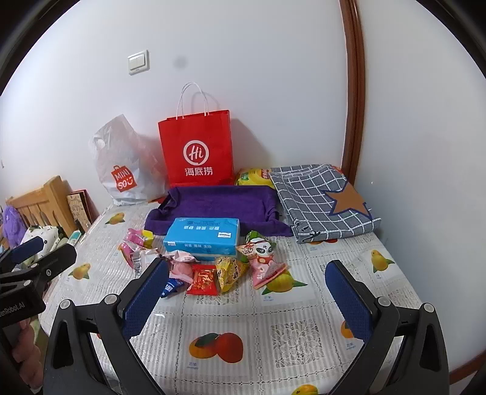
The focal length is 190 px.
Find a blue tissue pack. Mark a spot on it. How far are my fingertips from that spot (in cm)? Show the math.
Where the fingertips would meet: at (248, 258), depth ~ 12.9 cm
Blue tissue pack: at (208, 239), depth ~ 36.2 cm
Ahead = object depth - fingertip depth = 36.2 - 12.9 = 23.3 cm
Right of the fingertips ~ -7.7 cm
Down from the fingertips ~ 2.8 cm
Distance = sqrt(ahead**2 + right**2 + down**2) = sqrt(23.3**2 + (-7.7)**2 + 2.8**2) = 24.7 cm
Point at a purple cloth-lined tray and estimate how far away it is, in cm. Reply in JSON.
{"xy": [248, 203], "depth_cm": 57.3}
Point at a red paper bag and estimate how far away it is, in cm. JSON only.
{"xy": [196, 142], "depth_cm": 54.3}
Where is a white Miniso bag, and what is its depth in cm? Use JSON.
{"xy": [130, 173], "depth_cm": 53.8}
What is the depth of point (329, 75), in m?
0.516
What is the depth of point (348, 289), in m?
0.078
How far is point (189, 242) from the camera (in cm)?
35.8
